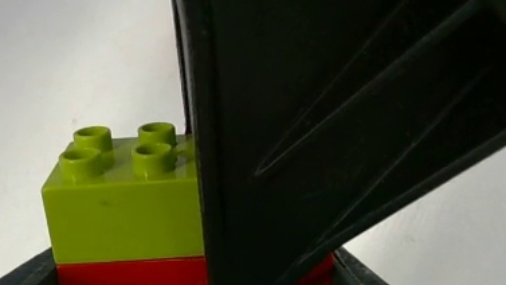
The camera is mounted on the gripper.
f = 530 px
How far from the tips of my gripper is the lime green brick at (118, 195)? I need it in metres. Roughly 0.044 m
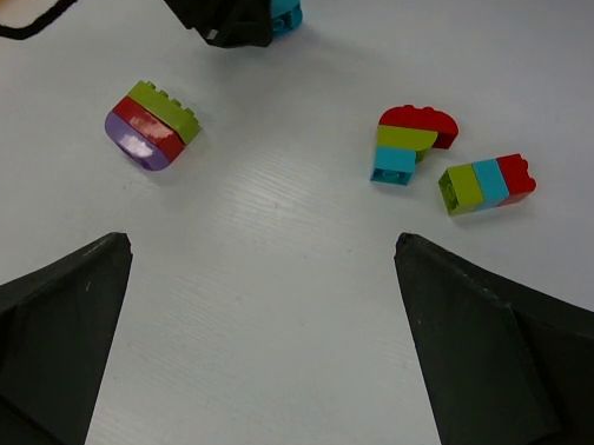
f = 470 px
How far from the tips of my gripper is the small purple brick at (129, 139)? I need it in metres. Roughly 0.277 m
